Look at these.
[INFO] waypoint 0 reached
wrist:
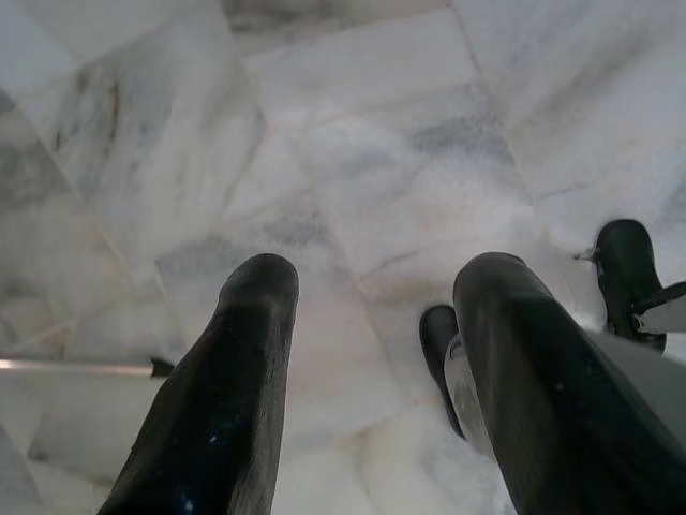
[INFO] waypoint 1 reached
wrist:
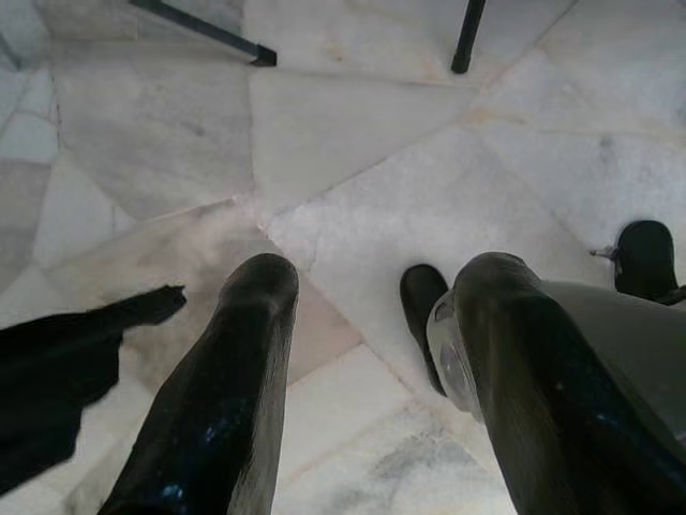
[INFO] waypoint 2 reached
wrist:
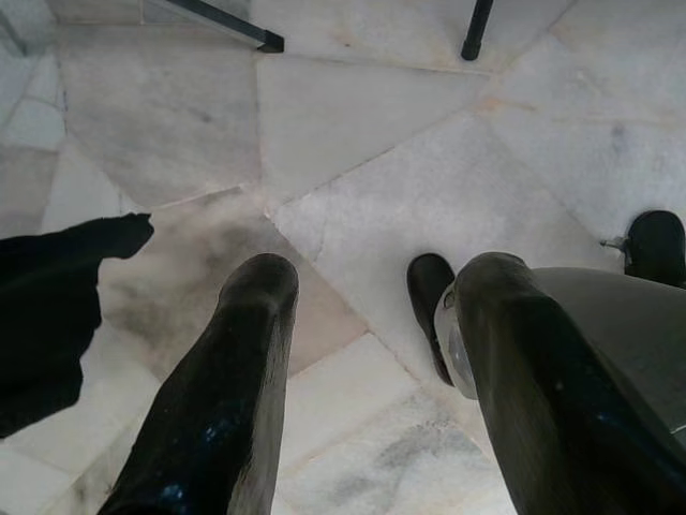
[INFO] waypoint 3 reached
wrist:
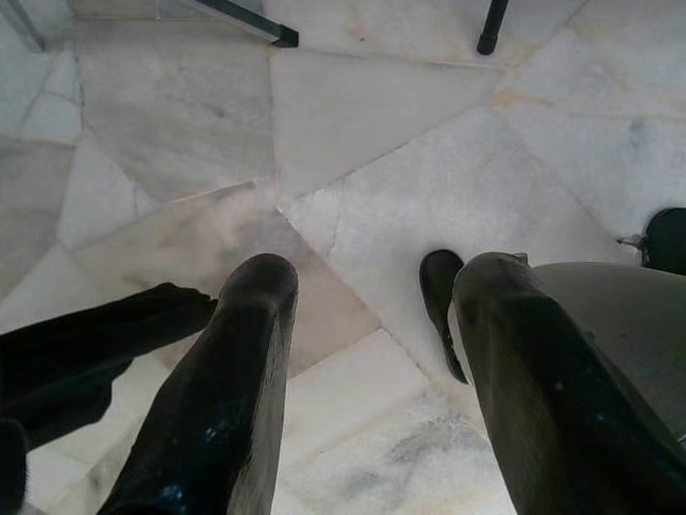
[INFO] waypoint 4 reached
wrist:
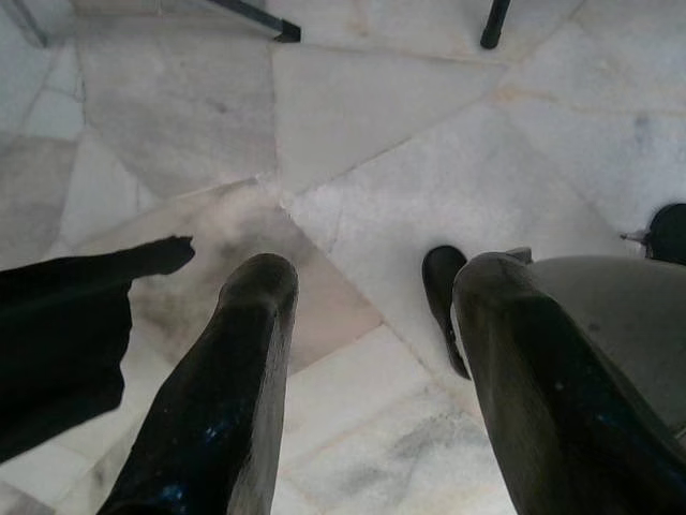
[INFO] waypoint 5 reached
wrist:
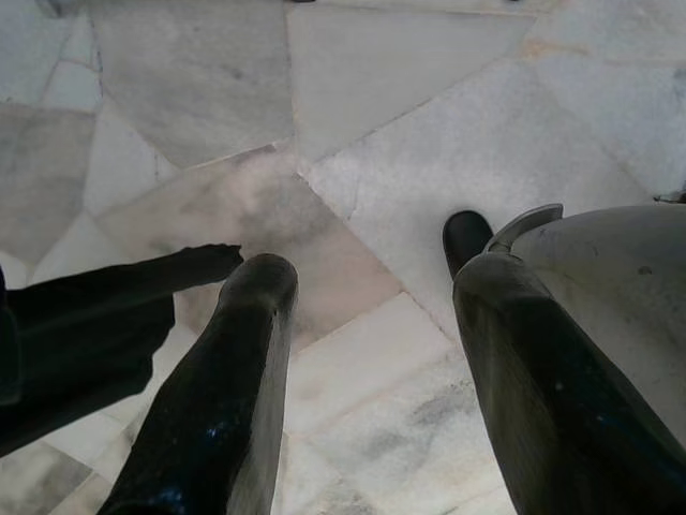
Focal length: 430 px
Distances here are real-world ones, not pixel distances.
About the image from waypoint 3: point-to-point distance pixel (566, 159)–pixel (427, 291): 25.3 centimetres
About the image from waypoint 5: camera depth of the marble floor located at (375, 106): 56.2 centimetres
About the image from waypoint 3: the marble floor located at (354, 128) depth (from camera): 58.6 centimetres
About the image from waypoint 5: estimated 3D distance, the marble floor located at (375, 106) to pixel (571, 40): 25.1 centimetres
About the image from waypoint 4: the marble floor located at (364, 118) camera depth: 58.2 centimetres
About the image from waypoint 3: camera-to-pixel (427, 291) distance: 57.2 centimetres
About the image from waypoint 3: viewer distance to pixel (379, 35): 57.7 centimetres
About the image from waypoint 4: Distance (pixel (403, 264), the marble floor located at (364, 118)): 20.5 centimetres
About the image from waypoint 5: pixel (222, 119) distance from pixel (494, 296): 59.0 centimetres
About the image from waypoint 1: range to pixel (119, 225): 62.2 centimetres
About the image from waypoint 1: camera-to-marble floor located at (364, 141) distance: 59.4 centimetres
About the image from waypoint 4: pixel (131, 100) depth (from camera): 61.9 centimetres
